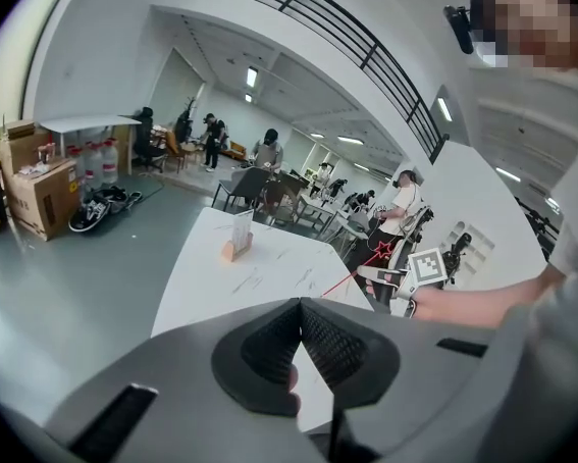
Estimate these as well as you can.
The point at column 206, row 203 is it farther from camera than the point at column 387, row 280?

Yes.

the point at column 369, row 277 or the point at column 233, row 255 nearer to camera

The point at column 369, row 277.

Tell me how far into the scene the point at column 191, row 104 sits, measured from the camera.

About 317.7 cm.

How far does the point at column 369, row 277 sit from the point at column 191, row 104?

About 554.2 cm.

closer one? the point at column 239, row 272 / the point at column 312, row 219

The point at column 239, row 272.

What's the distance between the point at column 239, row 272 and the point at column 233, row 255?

About 5.4 cm.

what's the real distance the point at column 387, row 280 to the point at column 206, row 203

About 272.1 cm.

